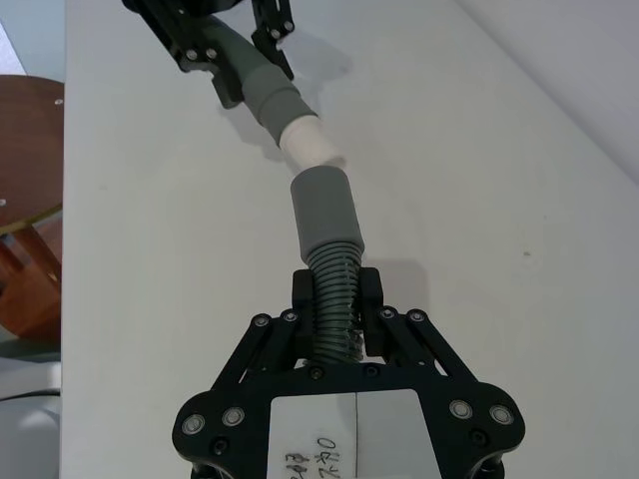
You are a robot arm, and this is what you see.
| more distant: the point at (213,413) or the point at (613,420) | the point at (613,420) |
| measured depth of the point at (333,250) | 174mm |
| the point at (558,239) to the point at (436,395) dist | 318mm |
